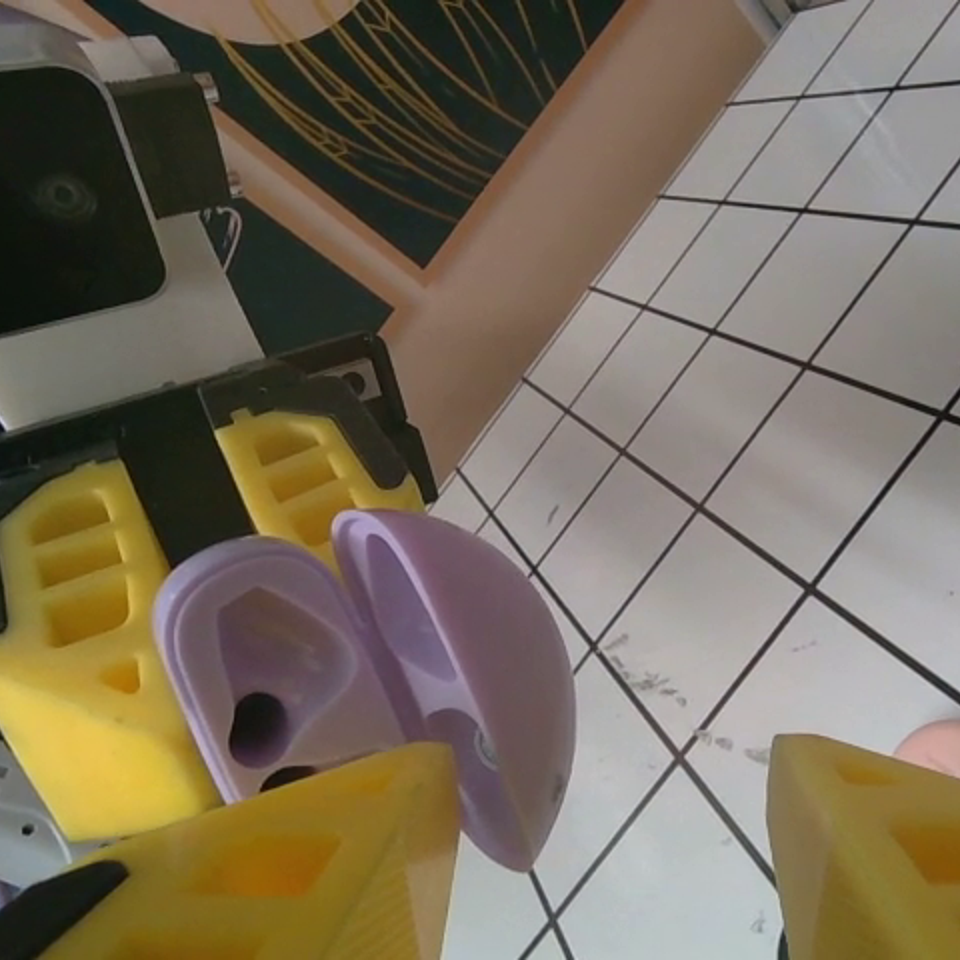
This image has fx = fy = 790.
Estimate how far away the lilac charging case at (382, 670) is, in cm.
9.0
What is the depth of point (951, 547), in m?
0.325
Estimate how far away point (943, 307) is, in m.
0.394
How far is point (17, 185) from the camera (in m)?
0.124
